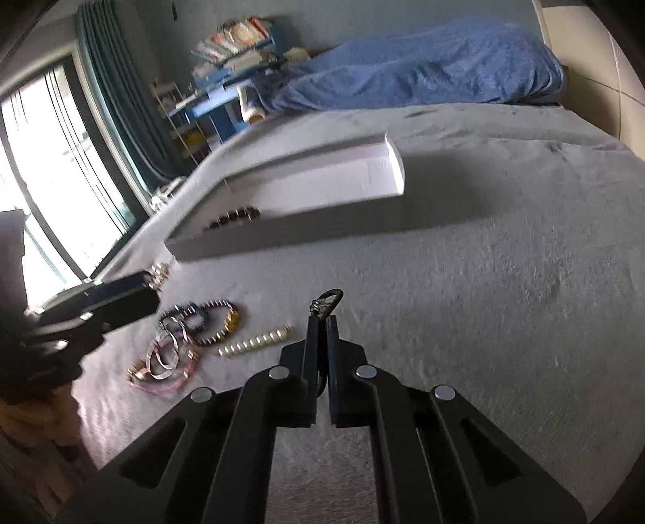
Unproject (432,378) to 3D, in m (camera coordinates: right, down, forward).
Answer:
(0.061, 0.062, 0.114)

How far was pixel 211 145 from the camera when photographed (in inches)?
72.07

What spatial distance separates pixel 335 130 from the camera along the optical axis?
21.69 inches

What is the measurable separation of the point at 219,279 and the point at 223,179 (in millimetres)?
246

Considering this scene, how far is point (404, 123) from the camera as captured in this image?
0.465m

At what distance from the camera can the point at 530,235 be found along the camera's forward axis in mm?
155

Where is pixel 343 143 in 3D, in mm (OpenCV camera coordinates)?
(36, -180, 337)

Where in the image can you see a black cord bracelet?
(333,296)

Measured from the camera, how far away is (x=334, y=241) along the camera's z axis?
0.227 m

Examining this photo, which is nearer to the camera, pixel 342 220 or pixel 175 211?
pixel 342 220

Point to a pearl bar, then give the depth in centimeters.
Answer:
[254,345], 16.6 centimeters

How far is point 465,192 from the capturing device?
0.743 ft

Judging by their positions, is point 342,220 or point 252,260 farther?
point 252,260

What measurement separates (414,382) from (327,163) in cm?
33.1

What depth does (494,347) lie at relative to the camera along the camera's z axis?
0.111m

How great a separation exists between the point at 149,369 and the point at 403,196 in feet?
0.886

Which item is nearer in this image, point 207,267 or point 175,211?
point 207,267

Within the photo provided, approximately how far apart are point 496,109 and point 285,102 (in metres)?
0.814

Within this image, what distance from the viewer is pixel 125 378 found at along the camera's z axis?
17.2 centimetres
